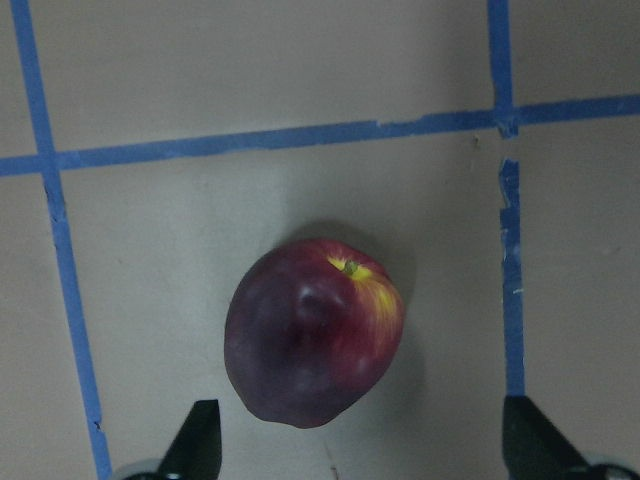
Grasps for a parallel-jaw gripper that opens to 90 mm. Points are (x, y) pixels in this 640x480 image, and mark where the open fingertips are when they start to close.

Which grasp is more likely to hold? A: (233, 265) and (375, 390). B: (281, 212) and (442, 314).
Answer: A

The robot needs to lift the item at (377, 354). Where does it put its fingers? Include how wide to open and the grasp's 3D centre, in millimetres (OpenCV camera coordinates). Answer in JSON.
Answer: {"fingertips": [[221, 301], [407, 348]], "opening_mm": 90, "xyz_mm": [-4, 39, 218]}

